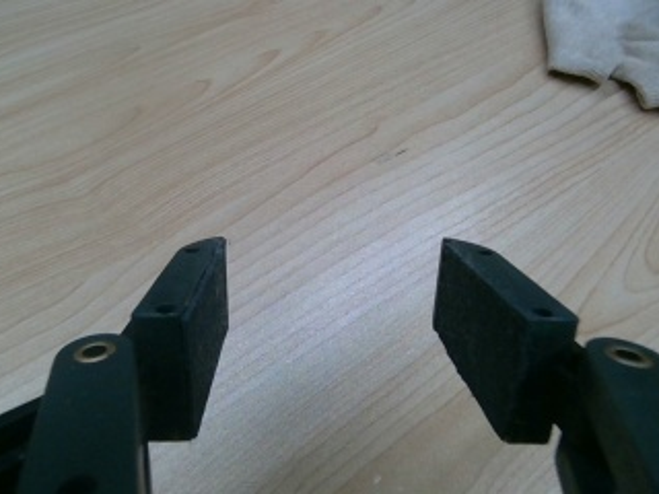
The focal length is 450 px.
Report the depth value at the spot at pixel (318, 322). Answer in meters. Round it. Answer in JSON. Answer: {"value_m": 0.17}
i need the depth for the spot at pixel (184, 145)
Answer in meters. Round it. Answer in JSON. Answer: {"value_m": 0.23}
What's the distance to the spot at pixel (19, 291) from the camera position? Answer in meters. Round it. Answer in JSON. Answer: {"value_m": 0.17}
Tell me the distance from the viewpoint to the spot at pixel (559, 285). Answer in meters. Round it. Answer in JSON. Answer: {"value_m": 0.18}
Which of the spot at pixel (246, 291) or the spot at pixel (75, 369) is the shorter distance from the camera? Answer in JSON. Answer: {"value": "spot at pixel (75, 369)"}
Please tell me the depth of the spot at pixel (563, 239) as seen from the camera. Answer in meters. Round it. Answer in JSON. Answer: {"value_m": 0.19}
